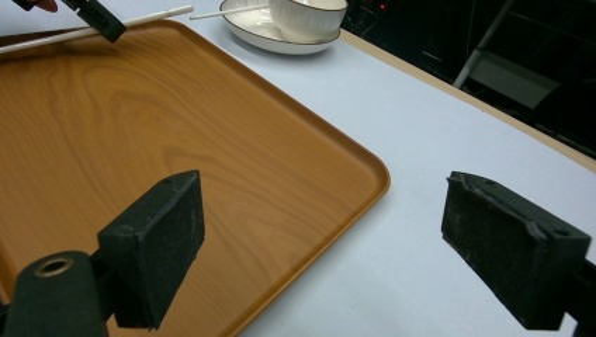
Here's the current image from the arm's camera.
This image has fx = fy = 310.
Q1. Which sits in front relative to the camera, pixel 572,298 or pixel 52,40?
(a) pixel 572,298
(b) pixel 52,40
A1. (a)

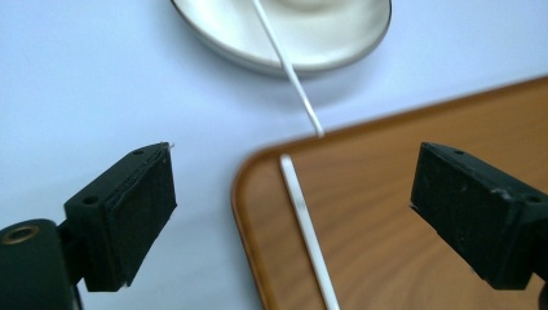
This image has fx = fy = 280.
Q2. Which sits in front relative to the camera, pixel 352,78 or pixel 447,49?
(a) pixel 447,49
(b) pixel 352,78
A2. (b)

